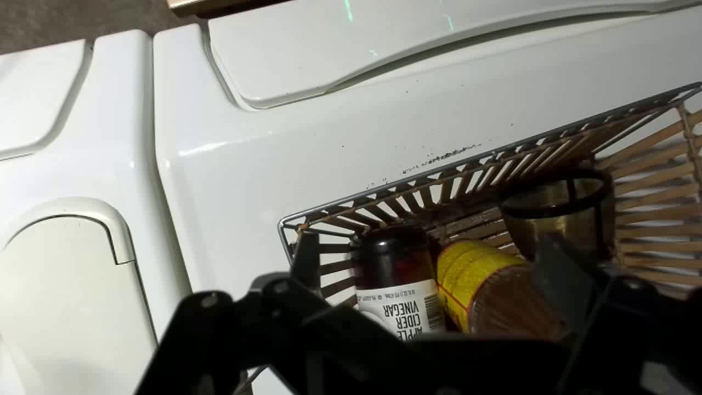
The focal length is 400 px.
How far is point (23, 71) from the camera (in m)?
0.459
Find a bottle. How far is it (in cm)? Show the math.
Pixel: (393, 270)
Endpoints: (356, 292), (433, 276)
Size in pixels = sqrt((433 - 356)^2 + (292 - 276)^2) = 79 px
Physical size ≈ 6.6 cm
Distance from the camera = focal length * physical size / size in pixels = 400 * 6.6 / 79 = 33.4 cm
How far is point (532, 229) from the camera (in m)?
0.341
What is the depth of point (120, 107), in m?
0.403
